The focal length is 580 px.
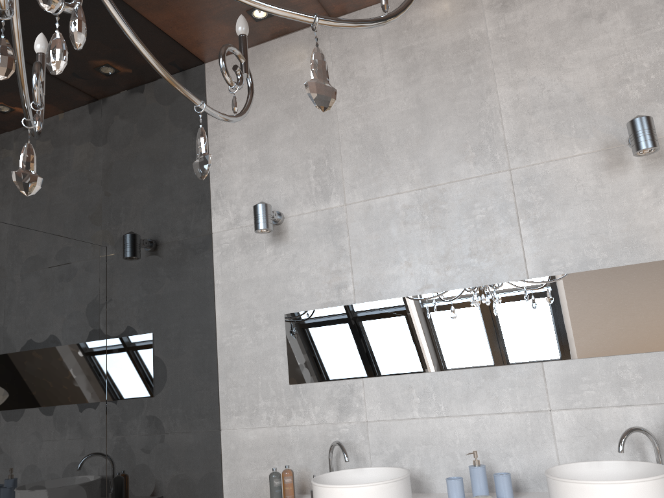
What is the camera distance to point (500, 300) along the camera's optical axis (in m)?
2.70

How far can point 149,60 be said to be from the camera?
117cm

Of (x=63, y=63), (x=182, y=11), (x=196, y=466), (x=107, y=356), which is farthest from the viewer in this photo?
(x=182, y=11)

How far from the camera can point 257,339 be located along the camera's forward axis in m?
3.19

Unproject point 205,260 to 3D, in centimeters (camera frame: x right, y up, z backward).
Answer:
(-73, -7, -333)

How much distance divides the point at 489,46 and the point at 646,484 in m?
2.10

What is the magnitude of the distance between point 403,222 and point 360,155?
1.51 ft

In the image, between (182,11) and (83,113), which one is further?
(182,11)

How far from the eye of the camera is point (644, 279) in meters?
2.47

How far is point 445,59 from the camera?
119 inches

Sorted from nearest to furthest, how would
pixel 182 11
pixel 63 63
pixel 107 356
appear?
pixel 63 63 < pixel 107 356 < pixel 182 11

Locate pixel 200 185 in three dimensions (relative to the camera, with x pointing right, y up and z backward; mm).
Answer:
(-782, 378, -3407)

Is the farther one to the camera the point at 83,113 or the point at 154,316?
the point at 154,316

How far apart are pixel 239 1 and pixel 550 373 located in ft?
7.11

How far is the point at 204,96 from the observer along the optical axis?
362cm

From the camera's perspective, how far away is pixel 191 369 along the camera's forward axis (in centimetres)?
304

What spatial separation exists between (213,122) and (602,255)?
2.34m

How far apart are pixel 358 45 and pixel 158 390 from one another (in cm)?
214

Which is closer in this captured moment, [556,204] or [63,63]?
[63,63]

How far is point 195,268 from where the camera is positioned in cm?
323

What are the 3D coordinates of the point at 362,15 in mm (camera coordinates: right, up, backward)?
(172, 1332, -3276)

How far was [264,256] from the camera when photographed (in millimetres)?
3262

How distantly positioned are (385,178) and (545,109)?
0.85m
